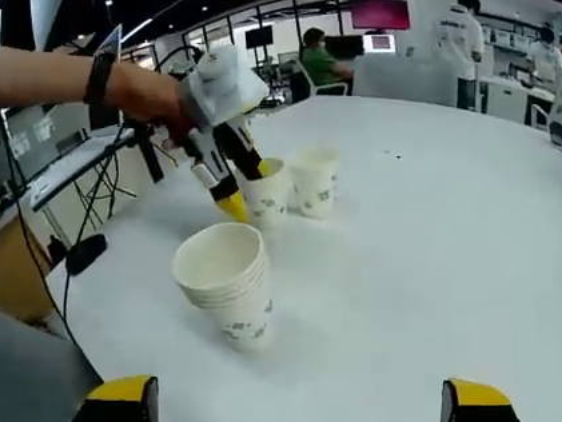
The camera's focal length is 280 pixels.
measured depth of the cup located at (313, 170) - 0.351 m
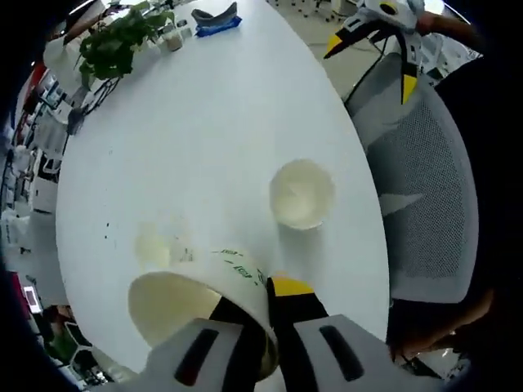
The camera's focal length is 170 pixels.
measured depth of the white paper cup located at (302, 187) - 0.184 m
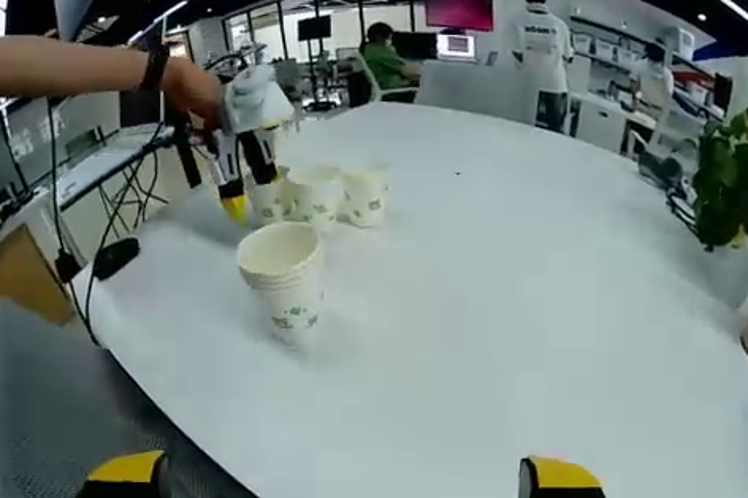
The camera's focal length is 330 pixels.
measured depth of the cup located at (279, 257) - 0.306 m
